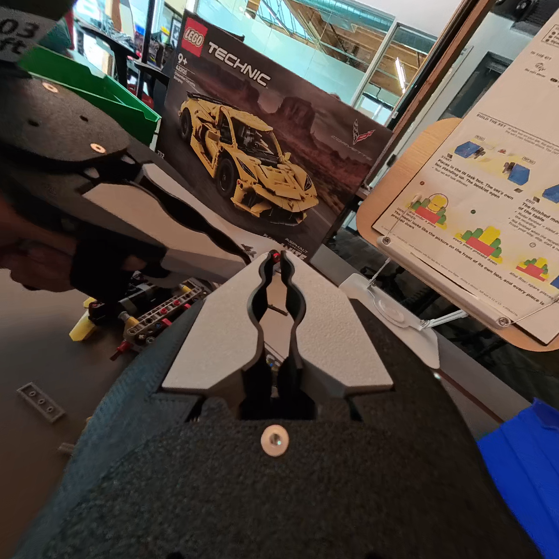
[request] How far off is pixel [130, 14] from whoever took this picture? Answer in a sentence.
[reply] It's 93.6 inches away.
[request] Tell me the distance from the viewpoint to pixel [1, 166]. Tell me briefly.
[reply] Close to 3.4 inches.
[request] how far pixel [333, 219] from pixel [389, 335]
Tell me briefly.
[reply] Estimated: 13.9 inches.
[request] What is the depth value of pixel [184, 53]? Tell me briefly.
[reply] About 15.3 inches.
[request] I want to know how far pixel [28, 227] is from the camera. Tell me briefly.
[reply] 4.4 inches, roughly.
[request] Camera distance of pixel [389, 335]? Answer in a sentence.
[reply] It's 3.1 inches away.
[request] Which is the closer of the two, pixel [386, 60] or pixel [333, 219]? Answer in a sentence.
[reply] I'd say pixel [333, 219].
